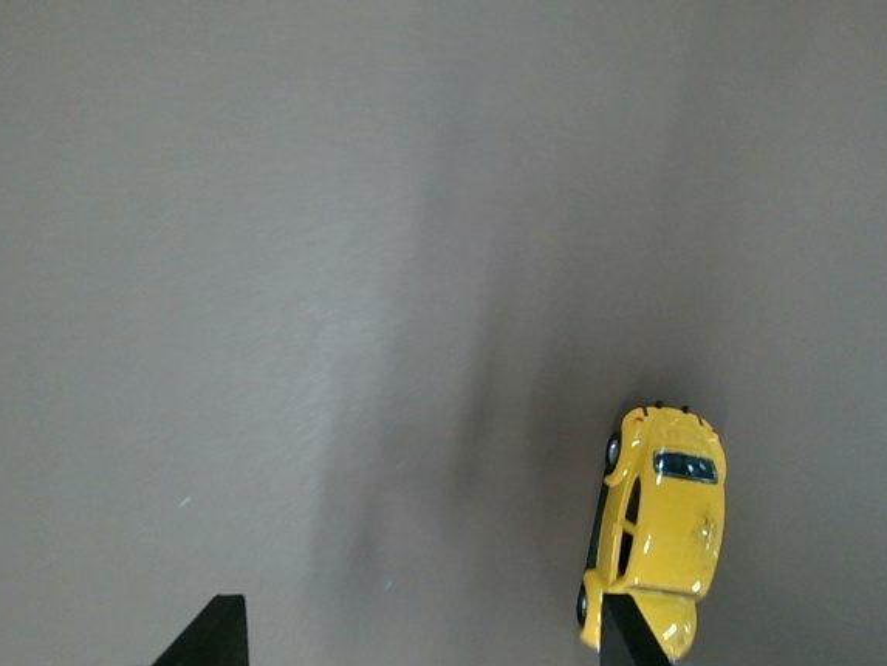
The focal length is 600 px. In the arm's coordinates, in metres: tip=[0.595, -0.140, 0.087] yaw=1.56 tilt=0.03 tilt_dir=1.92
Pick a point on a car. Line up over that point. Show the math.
Car: at (663, 519)
Going straight down, the gripper lands at: (432, 505)
Offset right in the image ≈ 0.089 m
Offset up in the image ≈ 0.001 m
Image right, in the arm's axes = (cos(yaw), sin(yaw)) = (cos(1.56), sin(1.56)) = (0.011, 1.000)
Image up, in the arm's axes = (-sin(yaw), cos(yaw)) = (-1.000, 0.011)
Move = offset right * image right + offset up * image up = 0.089 * (0.011, 1.000) + 0.001 * (-1.000, 0.011) = (0.000, 0.089) m
New position = tip + move = (0.595, -0.140) + (0.000, 0.089) = (0.595, -0.051) m
Length of the move = sqrt(0.000^2 + 0.089^2) = 0.089 m
Lined up already (within 0.02 m)? 0.089 >= 0.02, so no
